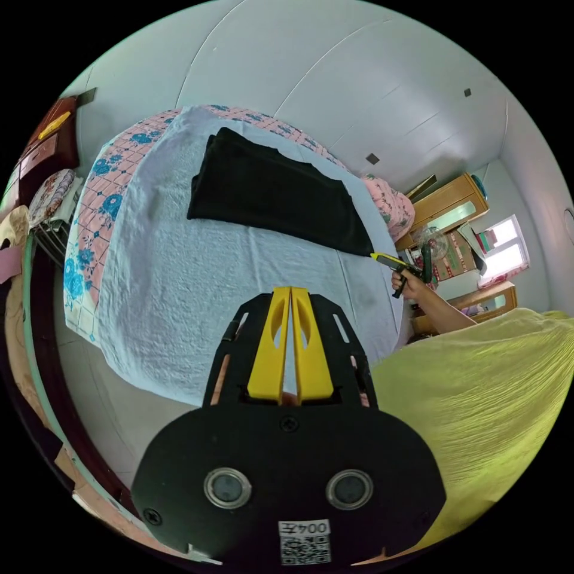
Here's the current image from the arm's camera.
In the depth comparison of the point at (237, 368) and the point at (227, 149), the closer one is the point at (237, 368).
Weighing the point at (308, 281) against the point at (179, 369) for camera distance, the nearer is the point at (179, 369).
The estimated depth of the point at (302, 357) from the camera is 2.9 inches.
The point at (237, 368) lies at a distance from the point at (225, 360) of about 0.3 inches.
